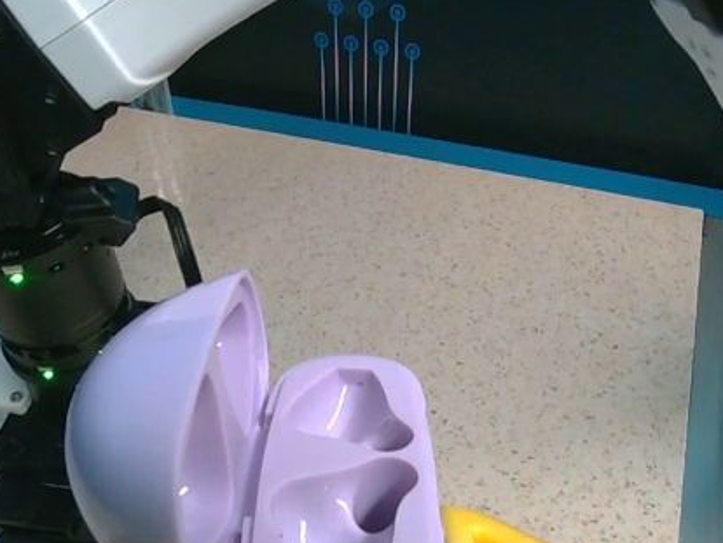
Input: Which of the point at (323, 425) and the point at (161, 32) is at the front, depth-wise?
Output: The point at (323, 425)
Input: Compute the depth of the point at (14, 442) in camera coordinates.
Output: 29.8 cm
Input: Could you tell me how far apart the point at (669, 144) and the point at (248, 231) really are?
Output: 42.6 cm
